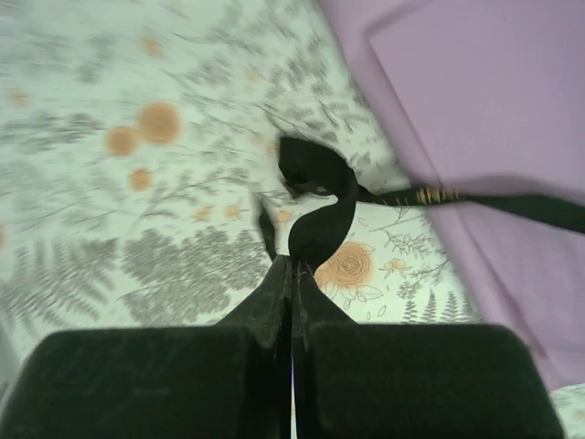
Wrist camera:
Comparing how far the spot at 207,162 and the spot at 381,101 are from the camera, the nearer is the spot at 381,101.
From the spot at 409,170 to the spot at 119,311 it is 31.4 cm.
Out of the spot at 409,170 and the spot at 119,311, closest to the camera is the spot at 409,170.
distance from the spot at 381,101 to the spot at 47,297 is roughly 37.9 cm
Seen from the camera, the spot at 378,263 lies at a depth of 34.0 cm.
